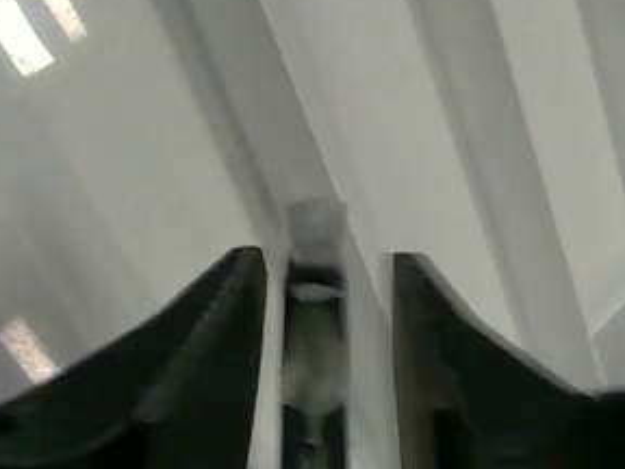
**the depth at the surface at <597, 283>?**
35.3 centimetres

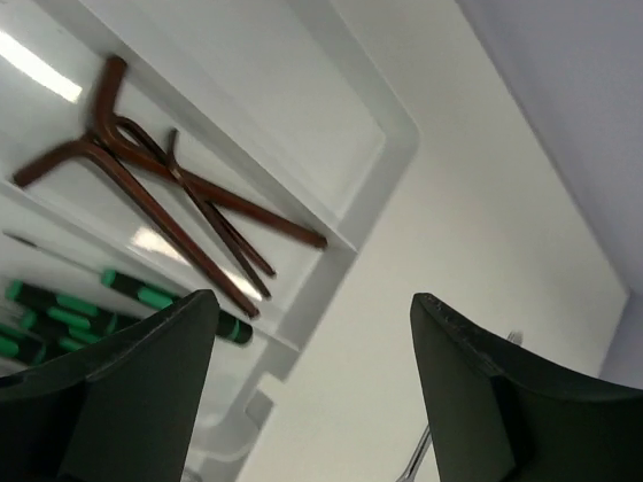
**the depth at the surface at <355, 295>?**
37.3 centimetres

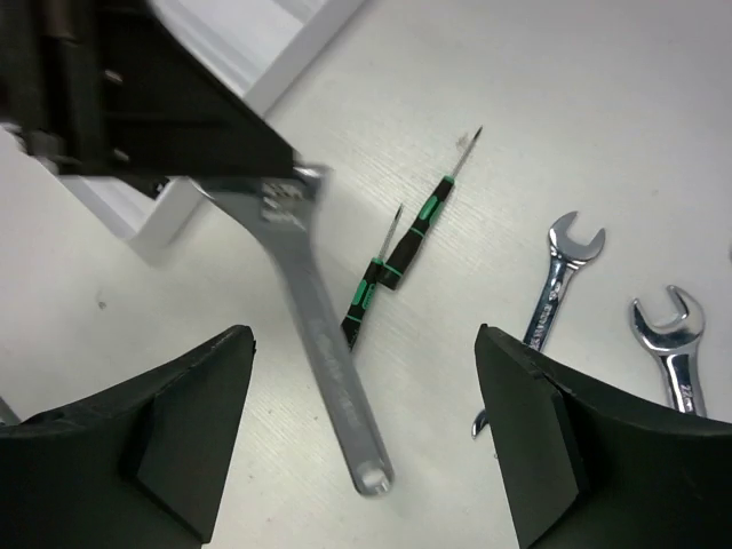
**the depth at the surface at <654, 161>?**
31.9 centimetres

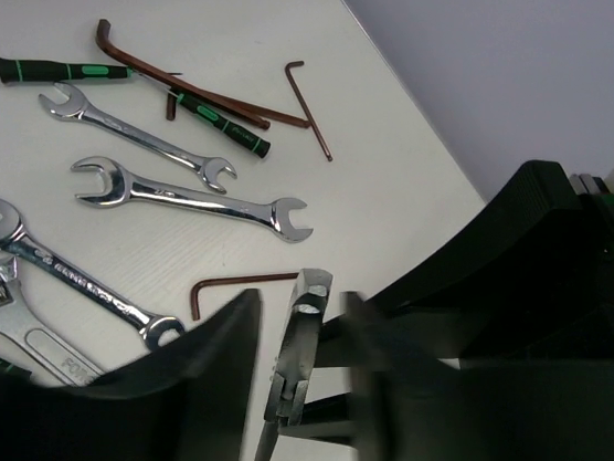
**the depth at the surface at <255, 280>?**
40.4 centimetres

